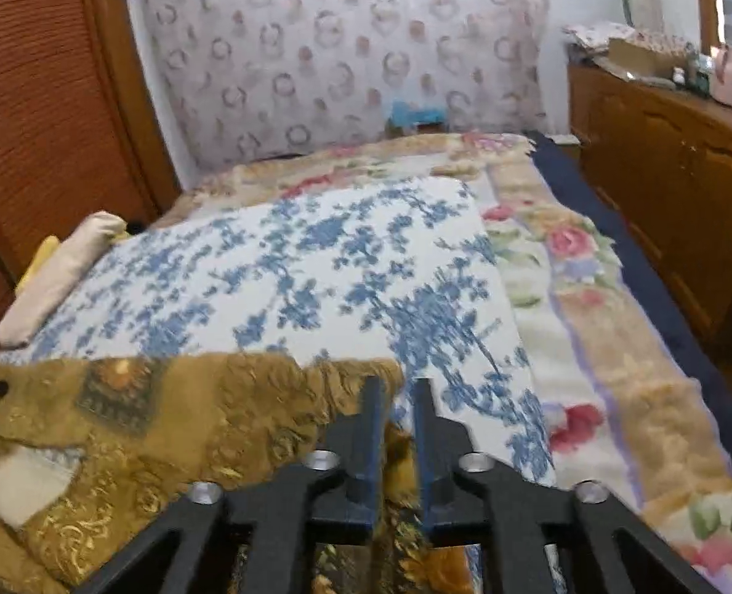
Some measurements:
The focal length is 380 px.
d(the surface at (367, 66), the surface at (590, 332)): 186 cm.
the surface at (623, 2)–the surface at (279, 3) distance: 194 cm.
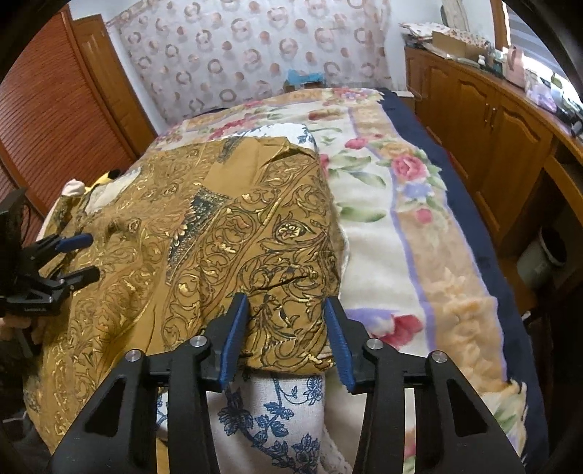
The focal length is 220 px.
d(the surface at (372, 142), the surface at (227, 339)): 75 cm.
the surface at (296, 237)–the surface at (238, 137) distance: 18 cm.
